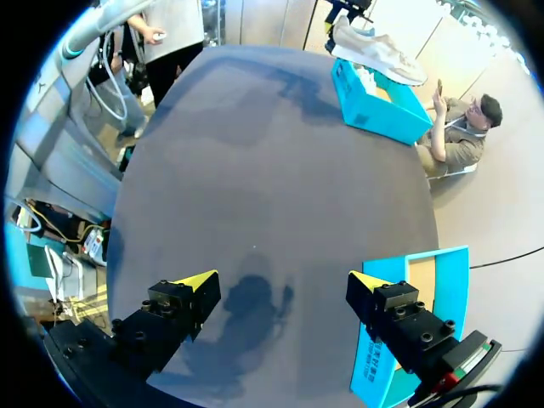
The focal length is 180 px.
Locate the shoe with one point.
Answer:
(374, 47)

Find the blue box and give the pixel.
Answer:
(453, 289)

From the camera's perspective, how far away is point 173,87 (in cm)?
47.3

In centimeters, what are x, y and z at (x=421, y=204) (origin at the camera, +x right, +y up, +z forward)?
(44.3, 1.5, 45.5)

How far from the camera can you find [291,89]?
520 mm

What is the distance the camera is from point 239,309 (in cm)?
30.9

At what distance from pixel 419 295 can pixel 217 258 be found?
1.793 ft

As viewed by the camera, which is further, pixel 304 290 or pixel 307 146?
pixel 307 146

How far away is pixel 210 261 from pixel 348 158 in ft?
1.401

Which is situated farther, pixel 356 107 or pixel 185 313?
pixel 356 107

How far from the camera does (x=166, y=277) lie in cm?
30.2

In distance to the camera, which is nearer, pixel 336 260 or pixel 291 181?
pixel 336 260

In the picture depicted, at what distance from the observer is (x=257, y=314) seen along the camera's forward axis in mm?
311

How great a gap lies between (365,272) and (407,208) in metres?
0.246

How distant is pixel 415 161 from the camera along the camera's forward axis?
1.681 feet

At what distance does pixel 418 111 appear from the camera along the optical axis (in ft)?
1.489

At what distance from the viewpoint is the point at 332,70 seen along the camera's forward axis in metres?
0.581

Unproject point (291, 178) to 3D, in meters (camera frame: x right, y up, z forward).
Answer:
(0.017, 0.072, 0.411)

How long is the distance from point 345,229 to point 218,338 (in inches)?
14.58
